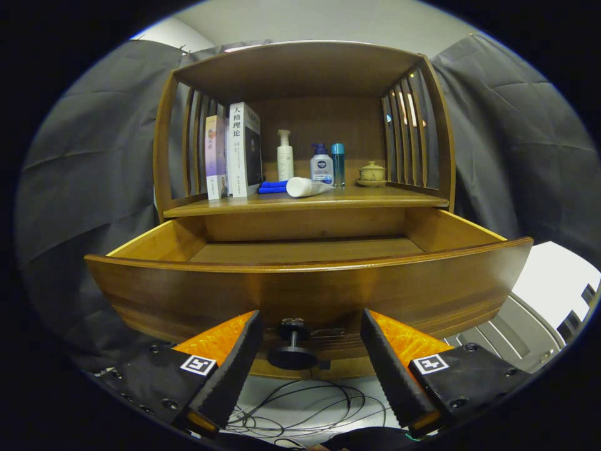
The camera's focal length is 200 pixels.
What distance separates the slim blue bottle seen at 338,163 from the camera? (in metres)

0.534 m

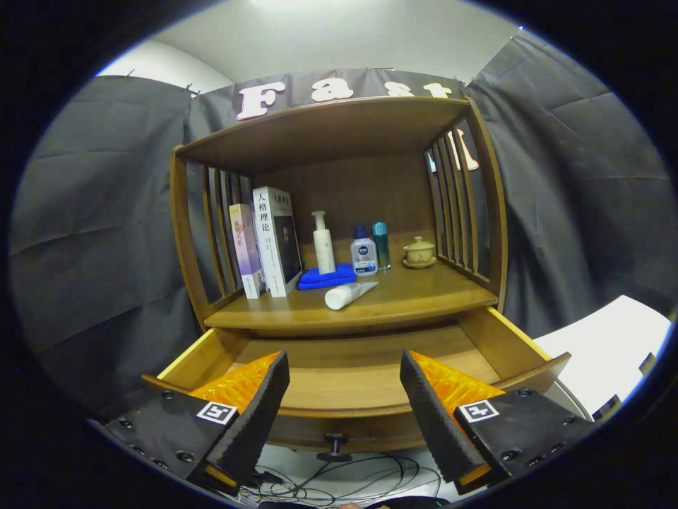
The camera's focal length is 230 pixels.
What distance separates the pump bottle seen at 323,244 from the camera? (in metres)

0.571 m

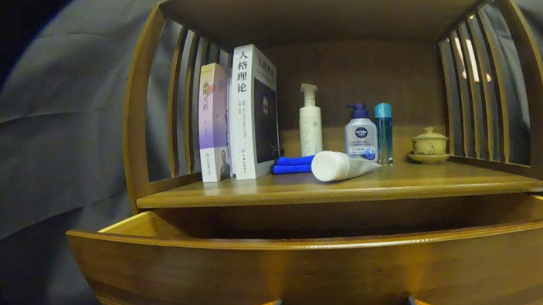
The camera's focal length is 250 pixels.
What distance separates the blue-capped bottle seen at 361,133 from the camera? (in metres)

0.453 m

